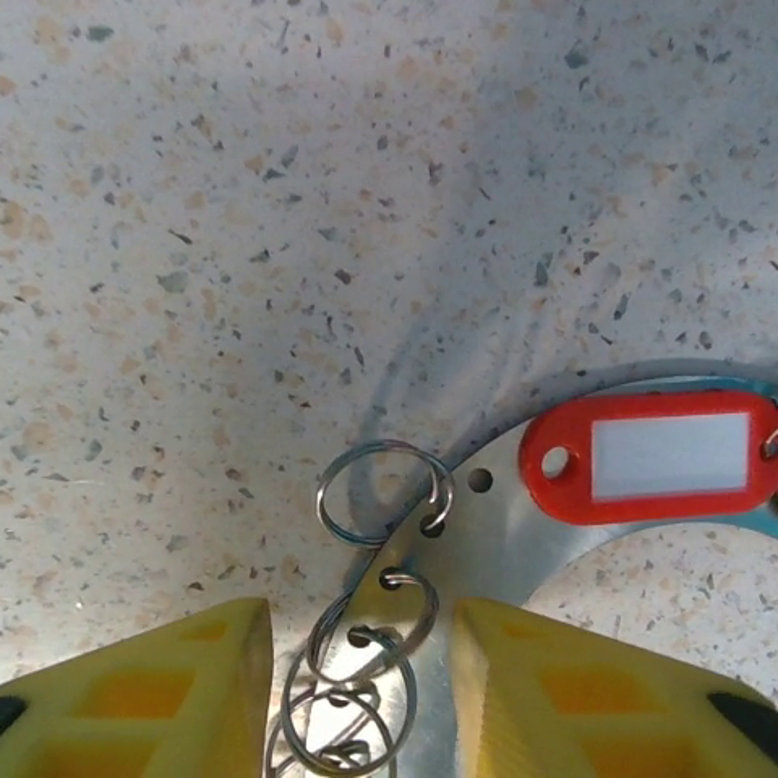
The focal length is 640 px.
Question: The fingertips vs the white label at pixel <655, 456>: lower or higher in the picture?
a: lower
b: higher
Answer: a

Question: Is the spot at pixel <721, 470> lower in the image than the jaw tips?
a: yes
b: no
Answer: b

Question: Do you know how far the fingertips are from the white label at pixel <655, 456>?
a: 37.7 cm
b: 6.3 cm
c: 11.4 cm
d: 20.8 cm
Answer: b

